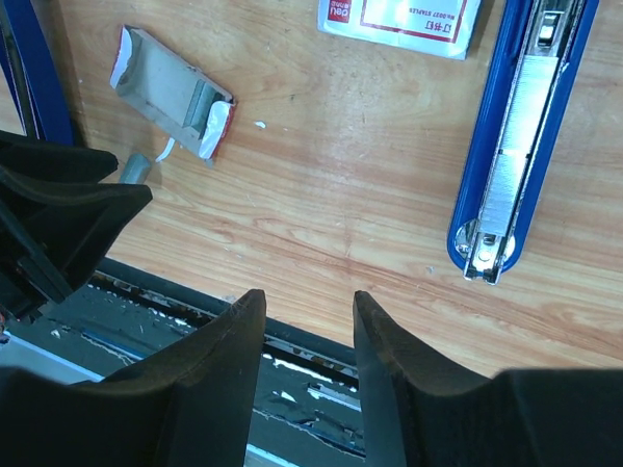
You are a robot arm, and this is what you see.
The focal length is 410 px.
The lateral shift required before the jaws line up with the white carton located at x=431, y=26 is 2.0 inches right.
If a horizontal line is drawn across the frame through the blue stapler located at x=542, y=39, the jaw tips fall below it.
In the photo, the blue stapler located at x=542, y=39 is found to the right of the gripper.
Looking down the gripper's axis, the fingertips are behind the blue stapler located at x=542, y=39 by 2.7 inches.
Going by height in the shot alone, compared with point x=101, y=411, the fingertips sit higher.
